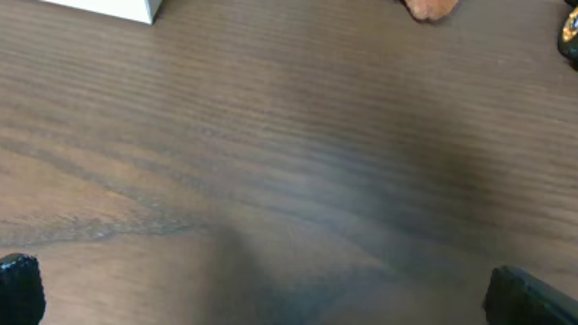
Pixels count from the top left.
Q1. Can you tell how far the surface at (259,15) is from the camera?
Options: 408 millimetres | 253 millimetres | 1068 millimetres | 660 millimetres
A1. 253 millimetres

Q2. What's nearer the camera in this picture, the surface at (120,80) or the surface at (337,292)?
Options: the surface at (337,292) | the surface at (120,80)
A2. the surface at (337,292)

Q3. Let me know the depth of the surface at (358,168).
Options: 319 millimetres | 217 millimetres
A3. 217 millimetres

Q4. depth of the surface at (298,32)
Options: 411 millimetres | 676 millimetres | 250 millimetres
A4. 250 millimetres

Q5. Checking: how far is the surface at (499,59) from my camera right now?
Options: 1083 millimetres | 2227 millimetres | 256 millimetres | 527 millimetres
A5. 256 millimetres

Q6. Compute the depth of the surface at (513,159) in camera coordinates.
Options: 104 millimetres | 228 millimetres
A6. 228 millimetres

